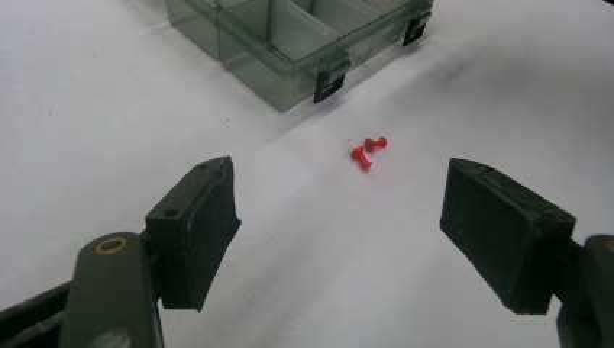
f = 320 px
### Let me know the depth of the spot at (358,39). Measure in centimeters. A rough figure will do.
Around 21 centimetres.

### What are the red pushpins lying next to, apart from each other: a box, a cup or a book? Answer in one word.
Box

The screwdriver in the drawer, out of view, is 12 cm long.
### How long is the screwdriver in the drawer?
The screwdriver in the drawer is 12 cm long.

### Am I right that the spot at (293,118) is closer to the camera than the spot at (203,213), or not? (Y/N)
N.

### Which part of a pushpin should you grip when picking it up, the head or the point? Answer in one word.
Head

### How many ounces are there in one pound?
16 ounces

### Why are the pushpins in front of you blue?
They aren't blue; they're red.

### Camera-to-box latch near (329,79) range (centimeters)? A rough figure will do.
Around 20 centimetres.

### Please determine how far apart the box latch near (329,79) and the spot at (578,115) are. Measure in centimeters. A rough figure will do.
Around 23 centimetres.

